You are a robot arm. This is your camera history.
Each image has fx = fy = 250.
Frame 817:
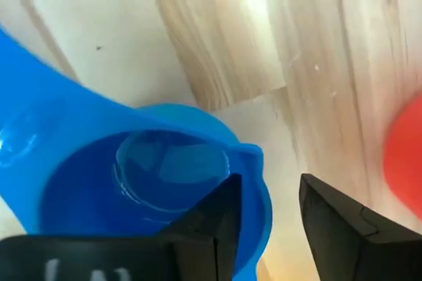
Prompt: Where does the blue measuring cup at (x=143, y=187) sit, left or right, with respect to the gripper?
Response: Left

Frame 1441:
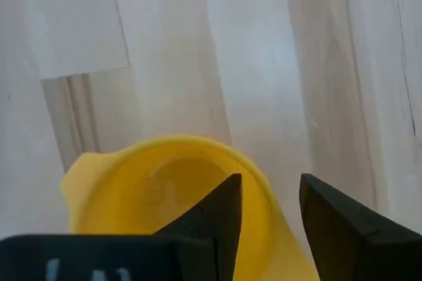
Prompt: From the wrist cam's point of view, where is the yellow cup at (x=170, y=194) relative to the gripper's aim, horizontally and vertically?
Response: 4.9 cm to the left and 1.3 cm down

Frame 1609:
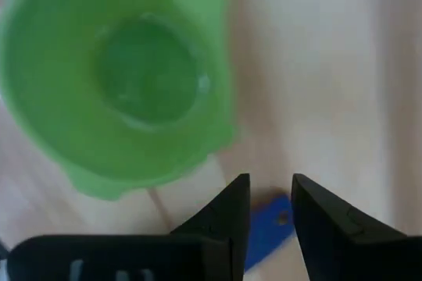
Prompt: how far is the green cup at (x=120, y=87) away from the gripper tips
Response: 8.1 cm

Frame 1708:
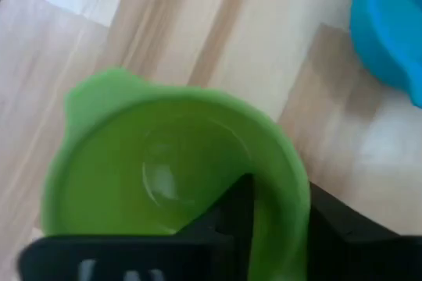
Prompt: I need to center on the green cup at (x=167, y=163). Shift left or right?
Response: Left

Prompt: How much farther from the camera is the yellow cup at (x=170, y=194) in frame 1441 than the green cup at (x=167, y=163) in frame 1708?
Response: 2.2 cm

